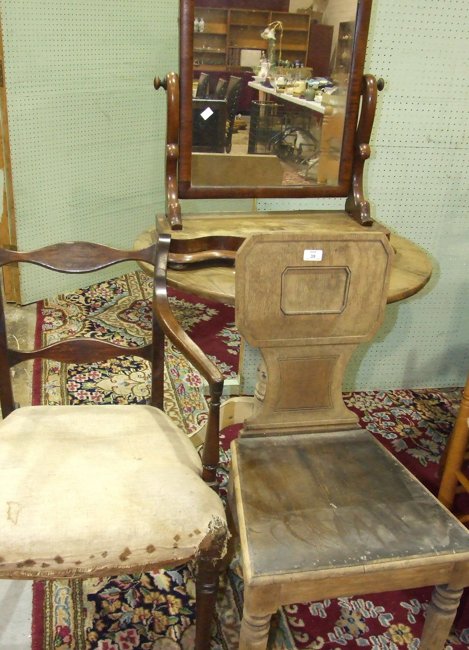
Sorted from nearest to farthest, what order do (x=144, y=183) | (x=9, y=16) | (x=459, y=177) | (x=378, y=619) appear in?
(x=378, y=619) < (x=459, y=177) < (x=9, y=16) < (x=144, y=183)

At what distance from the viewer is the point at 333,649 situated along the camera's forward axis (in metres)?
1.64

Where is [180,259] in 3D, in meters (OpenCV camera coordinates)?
(-0.14, -0.17, 1.71)

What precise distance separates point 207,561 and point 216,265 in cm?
78

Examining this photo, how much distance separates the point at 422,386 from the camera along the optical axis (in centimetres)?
289

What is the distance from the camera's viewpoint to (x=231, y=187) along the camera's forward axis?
6.66ft

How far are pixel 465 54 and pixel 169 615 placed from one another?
6.76 feet

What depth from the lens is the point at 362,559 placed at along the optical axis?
126cm

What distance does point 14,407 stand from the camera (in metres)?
1.72

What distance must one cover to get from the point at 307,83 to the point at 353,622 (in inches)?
62.7

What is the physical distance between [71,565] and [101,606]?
57cm

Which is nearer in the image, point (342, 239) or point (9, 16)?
point (342, 239)

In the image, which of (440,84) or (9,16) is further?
(9,16)

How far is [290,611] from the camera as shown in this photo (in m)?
1.75

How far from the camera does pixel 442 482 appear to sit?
6.42ft

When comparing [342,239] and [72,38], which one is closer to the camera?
[342,239]

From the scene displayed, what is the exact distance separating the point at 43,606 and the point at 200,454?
0.80 meters

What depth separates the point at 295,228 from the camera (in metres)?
1.98

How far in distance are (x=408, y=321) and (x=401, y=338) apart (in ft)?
0.27

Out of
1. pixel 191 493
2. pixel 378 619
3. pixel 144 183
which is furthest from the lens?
pixel 144 183

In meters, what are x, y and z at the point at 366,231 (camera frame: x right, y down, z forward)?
(0.34, -0.24, 1.69)

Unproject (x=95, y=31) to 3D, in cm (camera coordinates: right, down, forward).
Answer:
(-72, -152, 331)

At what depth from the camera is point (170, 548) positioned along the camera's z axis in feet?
4.18
